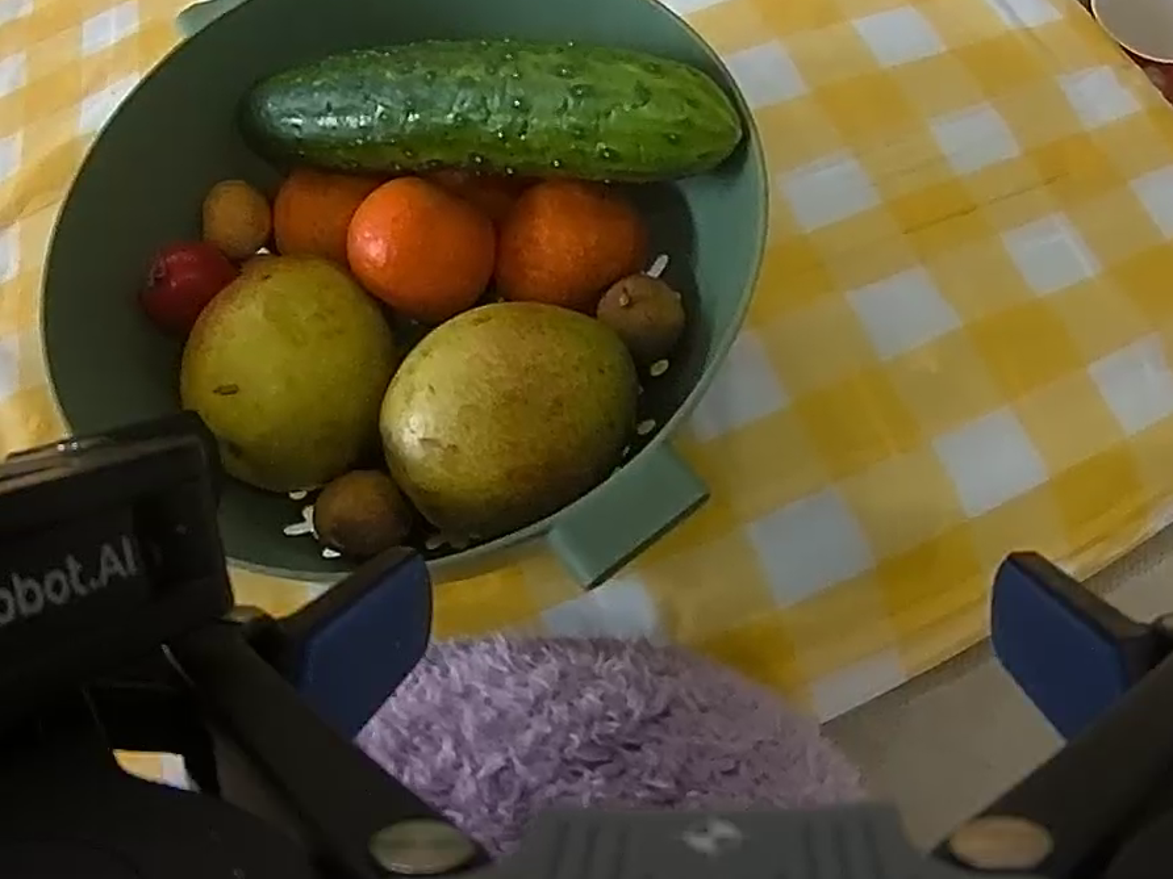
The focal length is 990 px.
When the cucumber is pulled away from the red cup, which side of the cucumber goes first, left or right?
=> left
Packing a shelf left to right in the order shown in the photo, does the cucumber go in after or before the red cup?
=> before
